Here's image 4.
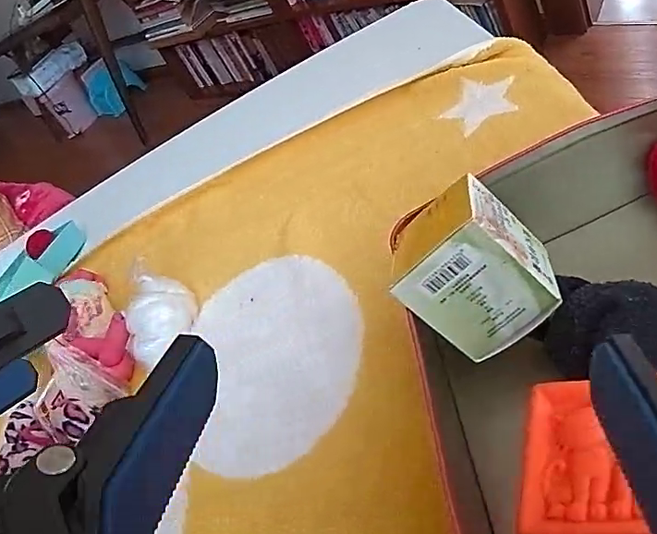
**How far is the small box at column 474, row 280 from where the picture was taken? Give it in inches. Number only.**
8.1

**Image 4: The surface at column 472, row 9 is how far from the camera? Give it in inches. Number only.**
58.3

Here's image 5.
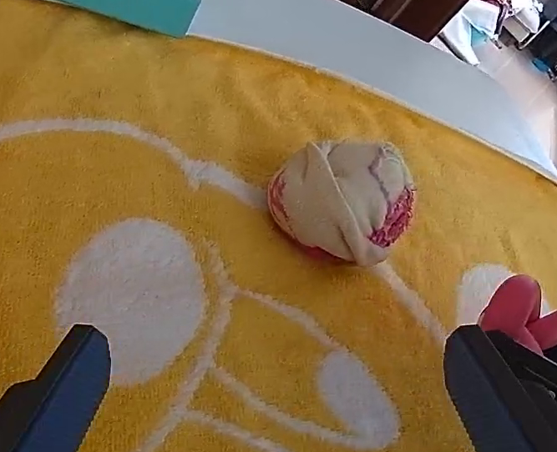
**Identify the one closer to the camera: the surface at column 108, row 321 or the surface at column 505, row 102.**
surface at column 108, row 321

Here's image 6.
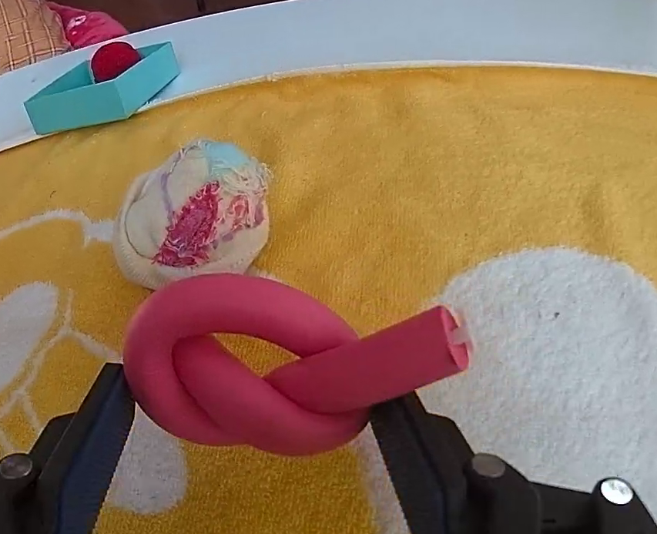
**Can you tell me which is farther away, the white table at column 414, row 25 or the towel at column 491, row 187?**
white table

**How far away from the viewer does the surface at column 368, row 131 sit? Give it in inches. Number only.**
9.4

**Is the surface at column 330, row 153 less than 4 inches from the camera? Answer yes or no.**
no

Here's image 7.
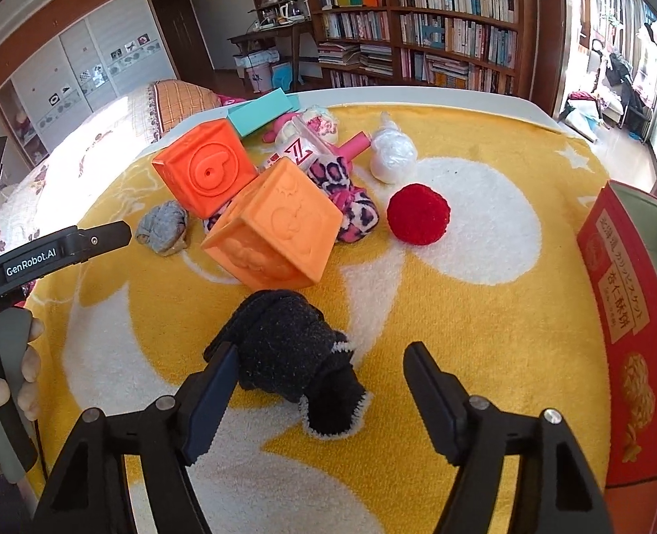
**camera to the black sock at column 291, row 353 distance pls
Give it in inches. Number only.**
4.3

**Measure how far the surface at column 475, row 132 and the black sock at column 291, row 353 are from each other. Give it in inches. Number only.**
13.0

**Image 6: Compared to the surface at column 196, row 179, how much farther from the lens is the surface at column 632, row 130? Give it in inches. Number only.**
1.7

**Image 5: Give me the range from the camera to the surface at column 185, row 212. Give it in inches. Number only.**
8.6

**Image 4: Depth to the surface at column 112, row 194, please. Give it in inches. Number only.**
24.6

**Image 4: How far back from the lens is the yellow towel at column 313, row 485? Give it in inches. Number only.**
10.1

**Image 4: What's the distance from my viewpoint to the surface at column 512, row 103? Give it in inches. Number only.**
14.6

